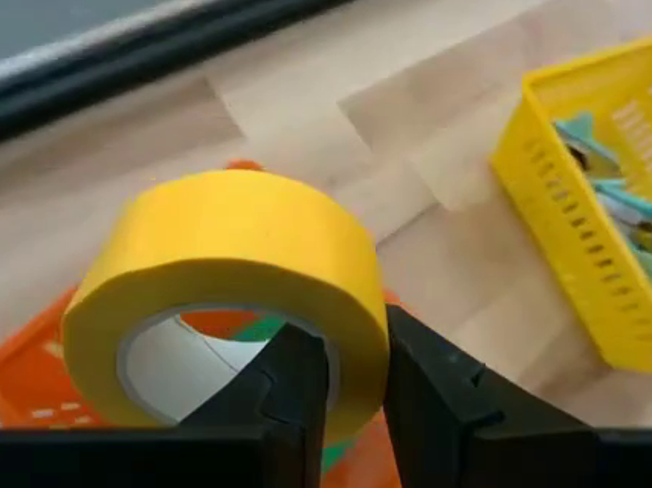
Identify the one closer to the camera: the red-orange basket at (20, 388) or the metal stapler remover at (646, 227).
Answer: The red-orange basket sits closer.
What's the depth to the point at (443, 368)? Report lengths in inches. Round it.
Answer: Depth: 3 in.
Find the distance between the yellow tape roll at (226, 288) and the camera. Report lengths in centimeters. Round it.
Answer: Approximately 8 cm.
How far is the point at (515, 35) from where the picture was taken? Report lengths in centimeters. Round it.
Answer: It's 32 cm away.
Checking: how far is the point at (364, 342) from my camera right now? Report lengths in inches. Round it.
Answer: The camera is 3 in from the point at (364, 342).
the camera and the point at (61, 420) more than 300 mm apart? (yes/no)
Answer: No
